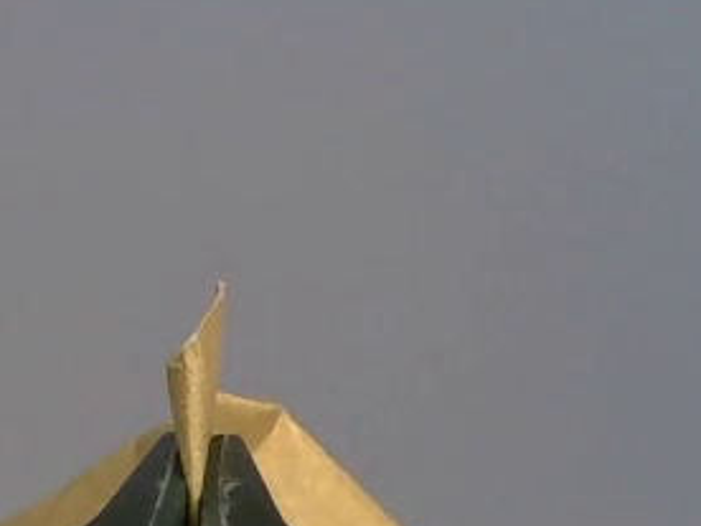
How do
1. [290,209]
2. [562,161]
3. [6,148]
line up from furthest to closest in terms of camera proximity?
[6,148] > [290,209] > [562,161]

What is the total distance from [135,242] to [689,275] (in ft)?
0.960

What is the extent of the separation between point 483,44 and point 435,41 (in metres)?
0.023

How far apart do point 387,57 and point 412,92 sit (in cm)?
2.2

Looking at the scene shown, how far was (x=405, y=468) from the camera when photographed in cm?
54.0

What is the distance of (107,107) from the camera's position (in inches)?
21.91

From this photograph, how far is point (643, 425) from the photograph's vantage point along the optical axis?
50.2 centimetres

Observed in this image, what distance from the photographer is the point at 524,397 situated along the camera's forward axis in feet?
1.692

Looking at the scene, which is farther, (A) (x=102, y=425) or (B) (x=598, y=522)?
(A) (x=102, y=425)

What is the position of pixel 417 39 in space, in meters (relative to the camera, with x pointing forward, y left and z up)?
(0.506, -0.031, 0.109)

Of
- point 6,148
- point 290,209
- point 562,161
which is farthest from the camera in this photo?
point 6,148

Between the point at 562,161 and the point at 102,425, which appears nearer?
the point at 562,161

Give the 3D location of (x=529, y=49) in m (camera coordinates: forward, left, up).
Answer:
(0.493, -0.083, 0.100)

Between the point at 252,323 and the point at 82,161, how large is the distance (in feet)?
0.448

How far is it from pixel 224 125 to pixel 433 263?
133 millimetres

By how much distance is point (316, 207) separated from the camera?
1.744 ft

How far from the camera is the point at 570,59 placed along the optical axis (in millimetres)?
489

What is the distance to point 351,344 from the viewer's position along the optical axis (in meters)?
0.537

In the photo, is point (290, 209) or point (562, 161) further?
point (290, 209)

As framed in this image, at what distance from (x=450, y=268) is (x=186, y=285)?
0.150m

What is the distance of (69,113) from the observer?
563mm

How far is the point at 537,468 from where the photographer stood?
0.520m

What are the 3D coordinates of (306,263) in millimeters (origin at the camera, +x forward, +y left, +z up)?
(538, 25, -1)
